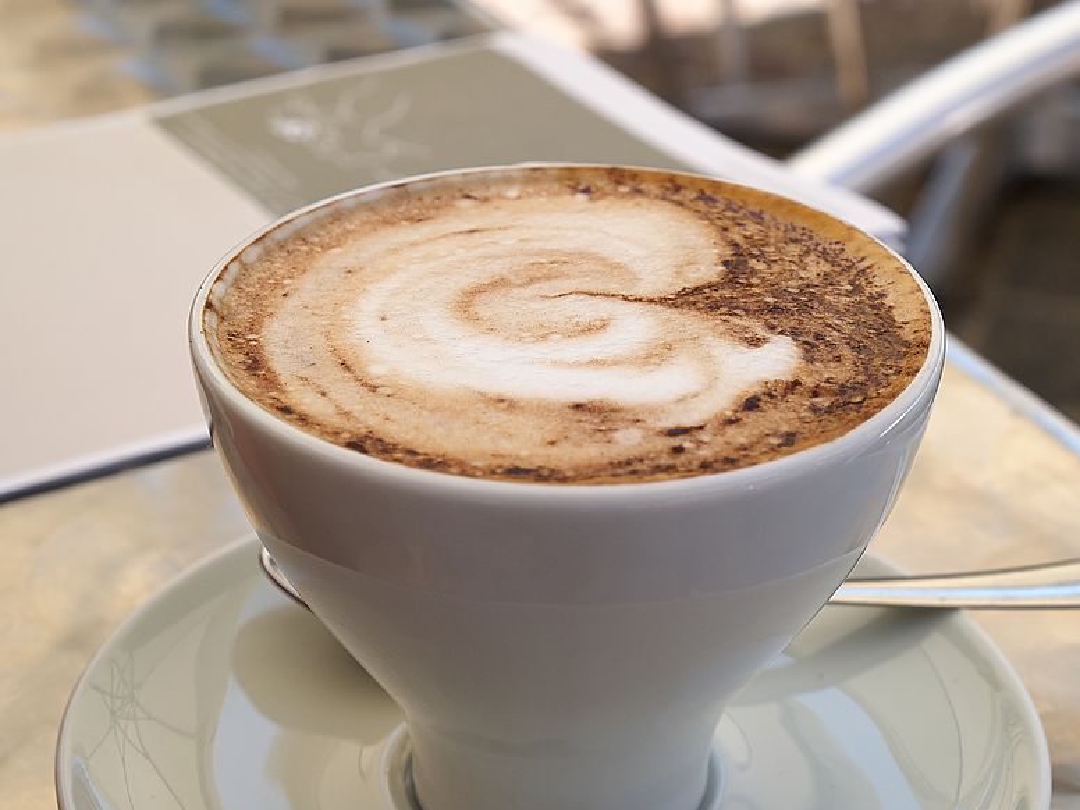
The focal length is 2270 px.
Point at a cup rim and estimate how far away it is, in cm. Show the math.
Pixel: (562, 491)
Edge pixels: (189, 352), (913, 408)
Span in pixels = √((913 − 189)² + (408 − 352)²) = 726 px
Real span ≈ 8.7 cm
Depth = focal length × real span ÷ span in pixels = 2270 × 8.7 ÷ 726 = 27.2 cm
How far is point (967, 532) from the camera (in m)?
0.38
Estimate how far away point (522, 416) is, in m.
0.28
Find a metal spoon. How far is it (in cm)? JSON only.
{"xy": [942, 590], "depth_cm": 34.3}
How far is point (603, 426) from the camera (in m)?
0.28
